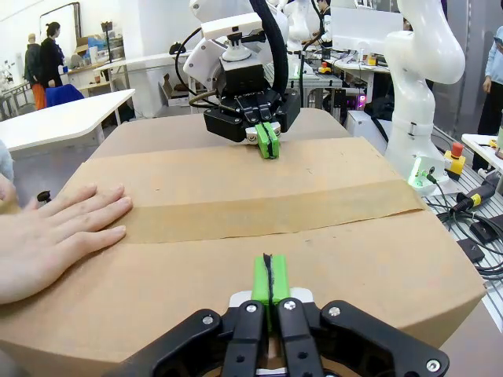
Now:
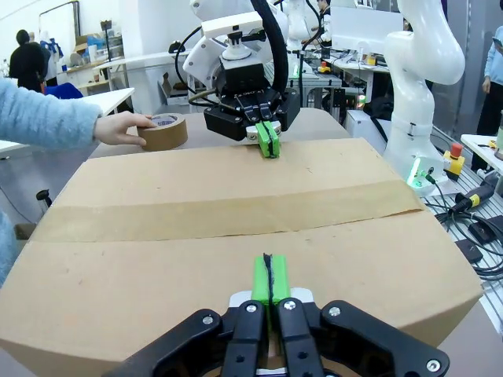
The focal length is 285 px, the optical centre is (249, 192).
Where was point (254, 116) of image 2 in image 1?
[253, 117]
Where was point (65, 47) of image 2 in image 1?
[66, 48]
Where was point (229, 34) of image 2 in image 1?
[229, 36]
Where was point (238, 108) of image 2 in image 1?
[238, 110]
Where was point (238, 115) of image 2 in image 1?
[238, 116]
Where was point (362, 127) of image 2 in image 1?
[363, 127]
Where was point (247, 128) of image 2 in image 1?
[247, 129]
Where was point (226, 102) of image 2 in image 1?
[226, 103]
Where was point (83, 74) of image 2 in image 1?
[84, 75]
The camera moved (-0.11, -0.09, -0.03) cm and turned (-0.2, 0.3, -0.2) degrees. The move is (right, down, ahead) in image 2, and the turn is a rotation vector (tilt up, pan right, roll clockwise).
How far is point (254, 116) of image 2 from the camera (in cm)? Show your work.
Match in image 1: (253, 117)
Lens distortion: small
With the camera's turn undone = (253, 117) rotated by (0.2, -0.3, 0.2) degrees = (252, 116)
Shift in x = 252 - 254 = -2 px, too small to triangulate
Depth by eye: about 32.3 cm
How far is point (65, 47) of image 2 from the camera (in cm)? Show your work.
Match in image 1: (66, 48)
Lens distortion: too large to triangulate
Depth by eye: about 415.2 cm
